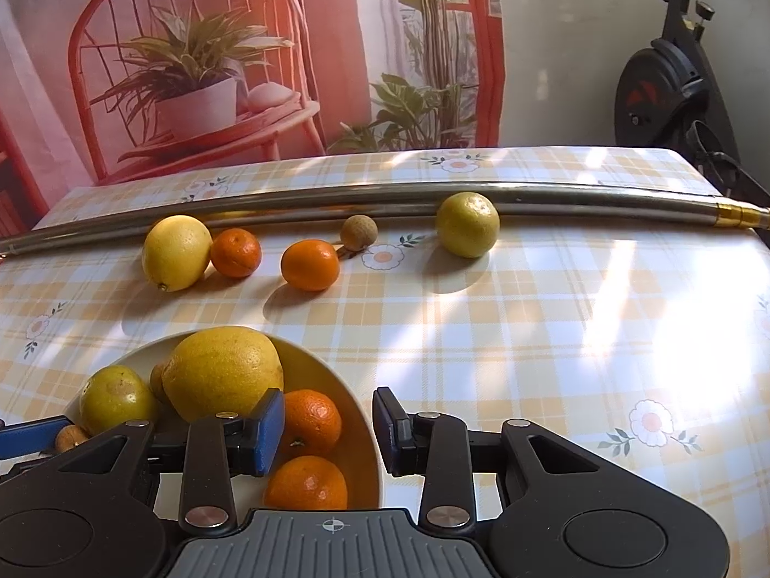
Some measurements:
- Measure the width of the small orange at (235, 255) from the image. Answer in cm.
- 3.8 centimeters
